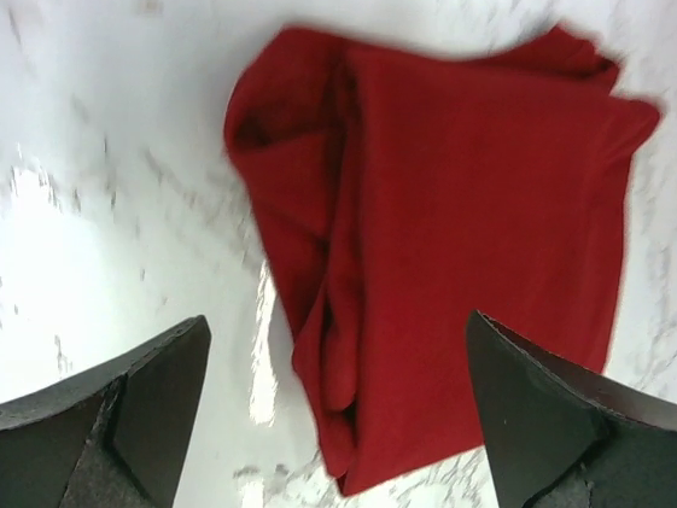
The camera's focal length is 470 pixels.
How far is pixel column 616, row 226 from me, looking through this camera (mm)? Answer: From the viewpoint of this photo, pixel column 616, row 226 is 274 millimeters away.
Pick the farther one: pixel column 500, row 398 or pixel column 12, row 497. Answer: Of pixel column 500, row 398 and pixel column 12, row 497, the camera is farther from pixel column 500, row 398.
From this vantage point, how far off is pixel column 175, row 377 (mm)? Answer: The depth at pixel column 175, row 377 is 118 millimeters.
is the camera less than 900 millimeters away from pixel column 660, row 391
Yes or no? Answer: yes
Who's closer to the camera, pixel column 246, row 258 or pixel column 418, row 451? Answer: Looking at pixel column 246, row 258 and pixel column 418, row 451, what sits nearer the lens is pixel column 246, row 258.
